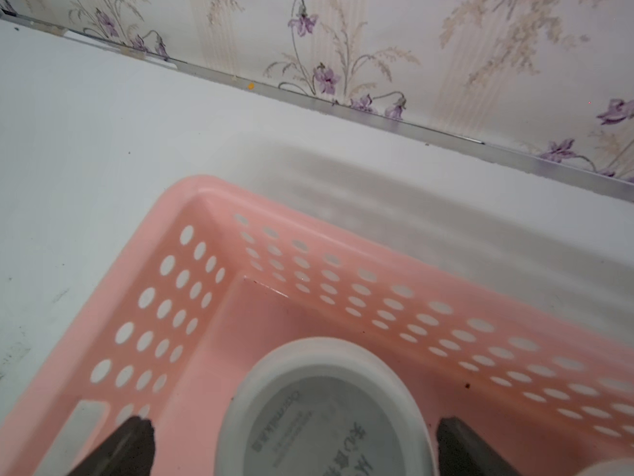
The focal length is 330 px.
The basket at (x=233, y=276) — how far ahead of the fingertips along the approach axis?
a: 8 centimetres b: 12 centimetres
b: 12 centimetres

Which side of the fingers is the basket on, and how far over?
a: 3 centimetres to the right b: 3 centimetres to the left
b: 3 centimetres to the left

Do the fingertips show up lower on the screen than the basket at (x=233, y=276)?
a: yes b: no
a: yes

